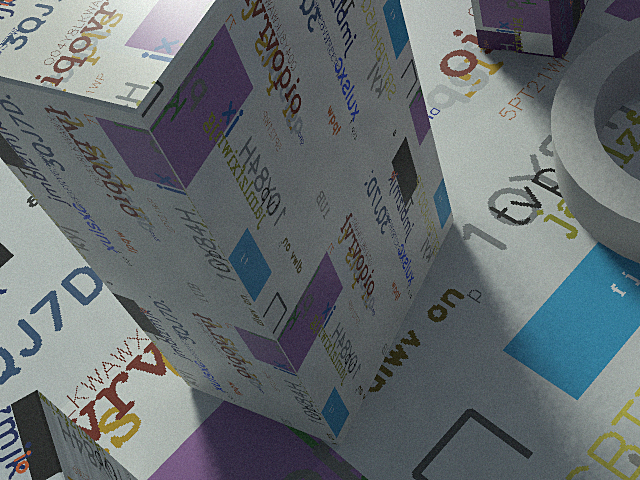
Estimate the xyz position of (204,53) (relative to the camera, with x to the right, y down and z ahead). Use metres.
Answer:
(-0.024, -0.039, 0.197)

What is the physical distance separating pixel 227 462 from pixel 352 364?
0.058 metres

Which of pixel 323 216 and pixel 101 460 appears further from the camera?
pixel 101 460

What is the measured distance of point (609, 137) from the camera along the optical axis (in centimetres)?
35.8

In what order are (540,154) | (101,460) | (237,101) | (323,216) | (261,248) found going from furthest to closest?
(540,154), (101,460), (323,216), (261,248), (237,101)

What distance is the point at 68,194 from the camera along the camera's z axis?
0.238 meters

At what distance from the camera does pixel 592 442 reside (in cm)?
29.3

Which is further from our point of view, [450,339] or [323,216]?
[450,339]

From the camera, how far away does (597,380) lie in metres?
0.304

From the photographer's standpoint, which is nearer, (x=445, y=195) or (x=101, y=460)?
(x=101, y=460)

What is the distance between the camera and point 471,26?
0.412 m

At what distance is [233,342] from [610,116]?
0.181 metres

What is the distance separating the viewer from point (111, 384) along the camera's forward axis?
13.89 inches

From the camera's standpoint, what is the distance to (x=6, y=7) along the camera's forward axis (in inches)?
8.47

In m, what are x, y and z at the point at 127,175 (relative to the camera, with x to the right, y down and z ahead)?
(-0.043, -0.014, 0.211)

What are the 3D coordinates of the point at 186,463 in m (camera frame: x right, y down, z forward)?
(-0.046, 0.077, 0.326)

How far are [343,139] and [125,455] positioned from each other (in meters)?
0.148

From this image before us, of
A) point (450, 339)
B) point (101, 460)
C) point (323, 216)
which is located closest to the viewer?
point (323, 216)

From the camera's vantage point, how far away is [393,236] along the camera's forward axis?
308 mm

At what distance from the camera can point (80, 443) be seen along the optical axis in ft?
0.904

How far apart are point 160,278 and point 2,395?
5.51 inches

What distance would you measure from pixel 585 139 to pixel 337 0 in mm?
130

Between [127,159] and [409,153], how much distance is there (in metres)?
0.122
